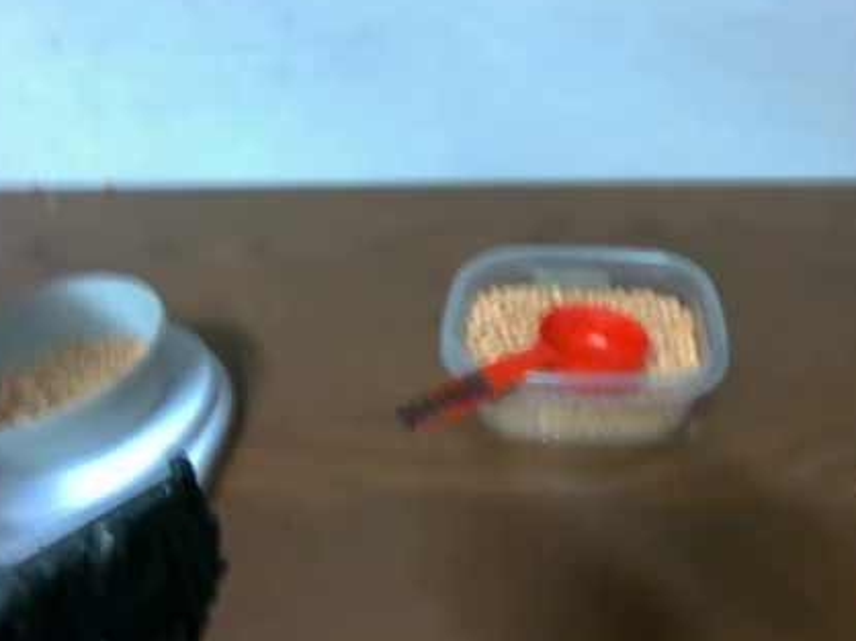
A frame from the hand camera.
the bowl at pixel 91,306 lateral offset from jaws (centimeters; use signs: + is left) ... 26
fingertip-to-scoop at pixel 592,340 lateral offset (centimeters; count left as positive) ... -4
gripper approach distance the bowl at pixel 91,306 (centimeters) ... 28
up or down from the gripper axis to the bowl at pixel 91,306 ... down
